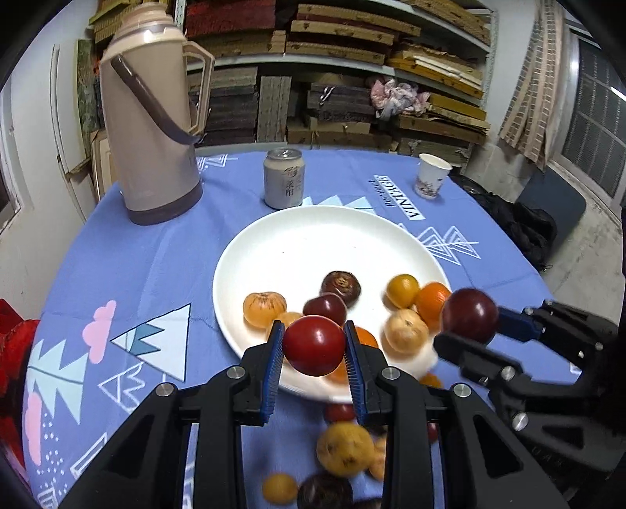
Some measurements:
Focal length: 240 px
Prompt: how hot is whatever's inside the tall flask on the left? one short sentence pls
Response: Can't tell the temperature of its contents from a photo.

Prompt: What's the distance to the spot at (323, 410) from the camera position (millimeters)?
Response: Maybe 181 mm.

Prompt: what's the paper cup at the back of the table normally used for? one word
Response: Drinking

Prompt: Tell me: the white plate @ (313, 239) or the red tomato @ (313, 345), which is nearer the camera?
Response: Pretty sure it's the red tomato.

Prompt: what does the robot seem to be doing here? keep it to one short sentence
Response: It seems to be moving round fruits or vegetables to or from the white plate with its gripper.

